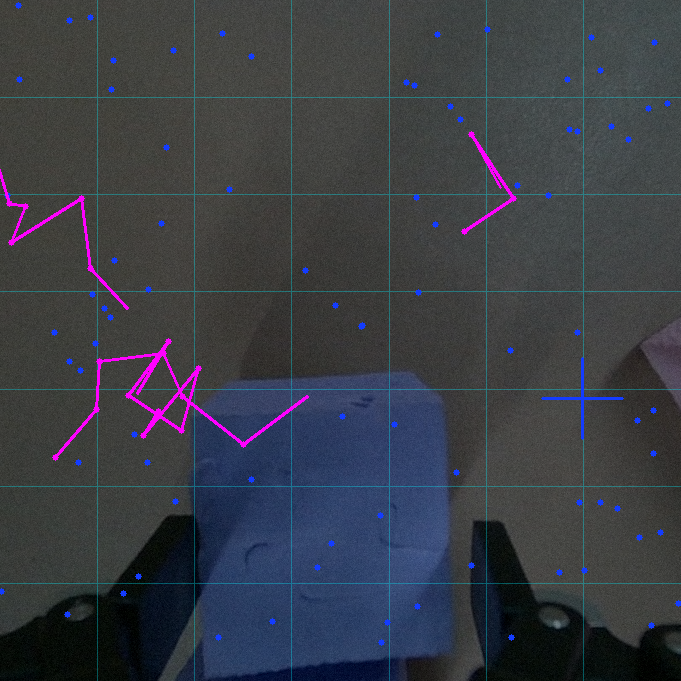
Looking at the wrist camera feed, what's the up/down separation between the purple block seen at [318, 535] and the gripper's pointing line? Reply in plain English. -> Estimate: 14 mm up.
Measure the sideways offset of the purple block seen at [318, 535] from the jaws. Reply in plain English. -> Approximately 3 mm to the left.
